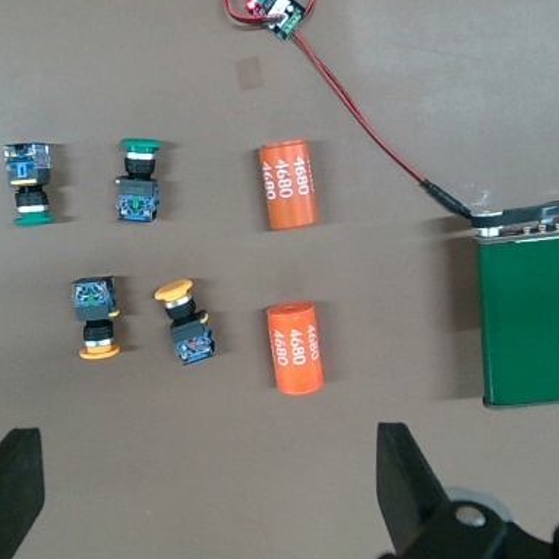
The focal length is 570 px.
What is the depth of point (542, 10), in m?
0.53
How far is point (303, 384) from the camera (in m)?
0.54
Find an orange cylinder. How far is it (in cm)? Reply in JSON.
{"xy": [291, 321], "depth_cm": 53.3}
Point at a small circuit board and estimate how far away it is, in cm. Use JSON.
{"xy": [271, 2], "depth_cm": 53.1}
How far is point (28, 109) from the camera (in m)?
0.56
